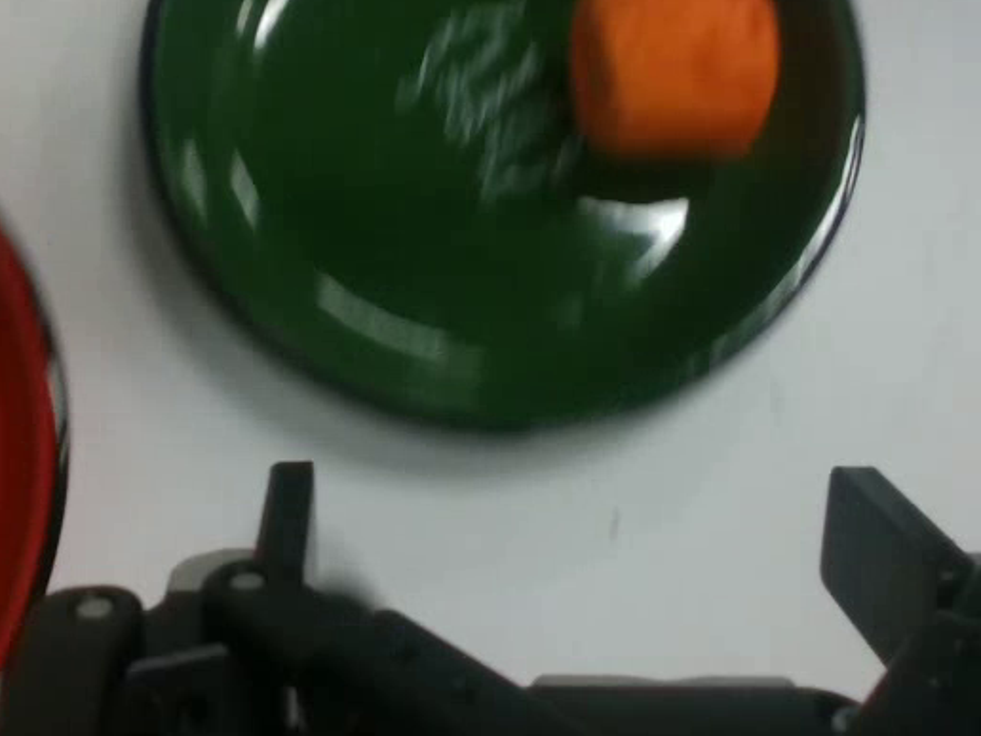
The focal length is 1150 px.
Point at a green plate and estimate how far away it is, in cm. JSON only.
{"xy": [339, 179], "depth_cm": 37.9}
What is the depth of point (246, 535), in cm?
35.5
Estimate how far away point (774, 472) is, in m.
0.361
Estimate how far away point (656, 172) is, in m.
0.380
